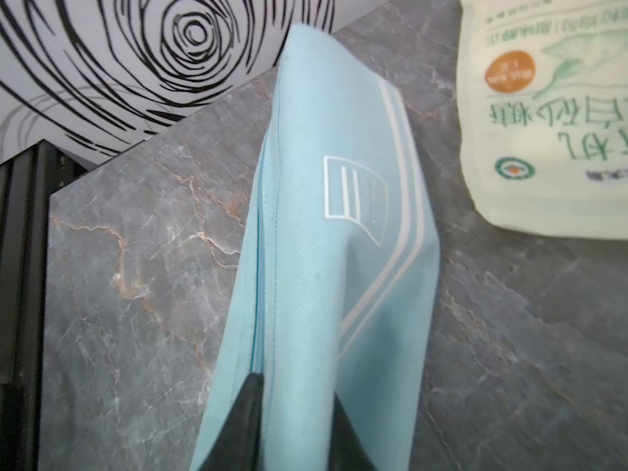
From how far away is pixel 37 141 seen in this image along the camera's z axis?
238 millimetres

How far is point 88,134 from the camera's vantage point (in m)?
0.25

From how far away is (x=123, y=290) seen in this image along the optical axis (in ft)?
0.53

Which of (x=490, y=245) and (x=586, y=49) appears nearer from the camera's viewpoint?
(x=490, y=245)

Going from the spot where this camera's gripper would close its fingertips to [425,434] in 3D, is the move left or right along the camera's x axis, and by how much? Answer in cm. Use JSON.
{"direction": "right", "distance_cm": 5.7}

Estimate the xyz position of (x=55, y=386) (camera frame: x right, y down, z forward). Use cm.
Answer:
(-15.9, 8.7, 14.5)

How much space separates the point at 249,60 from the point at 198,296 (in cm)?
24.4

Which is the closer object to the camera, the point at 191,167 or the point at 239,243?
the point at 239,243

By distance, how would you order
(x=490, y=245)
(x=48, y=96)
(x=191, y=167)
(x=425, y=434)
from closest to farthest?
(x=425, y=434), (x=490, y=245), (x=191, y=167), (x=48, y=96)

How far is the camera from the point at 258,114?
0.663ft

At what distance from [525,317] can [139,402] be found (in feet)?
0.64

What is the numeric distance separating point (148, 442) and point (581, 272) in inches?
8.66

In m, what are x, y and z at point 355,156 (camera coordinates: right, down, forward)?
(0.016, -0.030, 0.108)

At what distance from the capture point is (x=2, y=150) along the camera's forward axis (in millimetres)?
228

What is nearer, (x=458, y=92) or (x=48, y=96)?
(x=458, y=92)

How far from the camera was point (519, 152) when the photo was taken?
151 mm

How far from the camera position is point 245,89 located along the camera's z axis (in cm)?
21.6

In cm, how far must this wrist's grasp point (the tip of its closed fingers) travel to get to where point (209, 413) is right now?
6.2

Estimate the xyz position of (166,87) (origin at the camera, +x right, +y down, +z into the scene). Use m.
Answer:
(-0.153, -0.144, 0.257)

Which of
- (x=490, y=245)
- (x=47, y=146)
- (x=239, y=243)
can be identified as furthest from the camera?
(x=47, y=146)

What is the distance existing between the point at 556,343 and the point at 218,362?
0.15 m

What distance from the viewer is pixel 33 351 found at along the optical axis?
15.4 cm

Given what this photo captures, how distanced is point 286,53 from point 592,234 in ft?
0.50

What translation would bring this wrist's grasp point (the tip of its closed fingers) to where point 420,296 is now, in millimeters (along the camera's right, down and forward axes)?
(60, -24, 33)

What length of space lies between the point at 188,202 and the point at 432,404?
17.9 centimetres

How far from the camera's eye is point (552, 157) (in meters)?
0.15

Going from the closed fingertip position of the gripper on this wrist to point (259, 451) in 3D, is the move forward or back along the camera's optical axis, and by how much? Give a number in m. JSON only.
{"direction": "back", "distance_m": 0.032}
